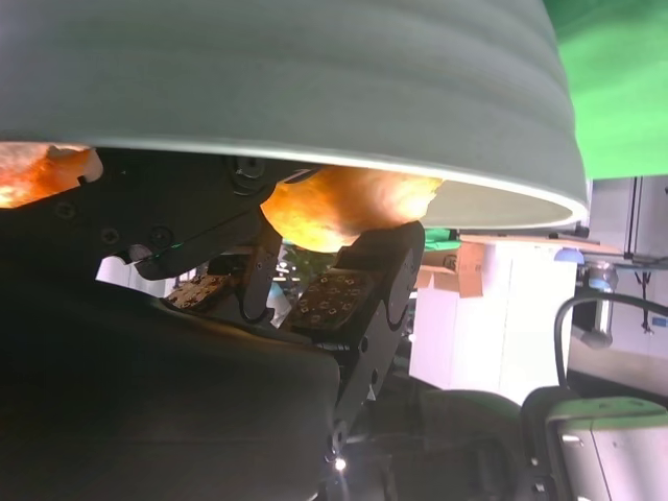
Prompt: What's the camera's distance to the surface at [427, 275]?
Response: 241.5 cm

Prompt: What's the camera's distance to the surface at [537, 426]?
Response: 17.1 cm

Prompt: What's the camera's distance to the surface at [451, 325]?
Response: 251.1 cm

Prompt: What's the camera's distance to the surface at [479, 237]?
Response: 195.8 cm

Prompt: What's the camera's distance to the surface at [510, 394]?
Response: 218.8 cm

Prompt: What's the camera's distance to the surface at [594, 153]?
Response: 37.2 cm

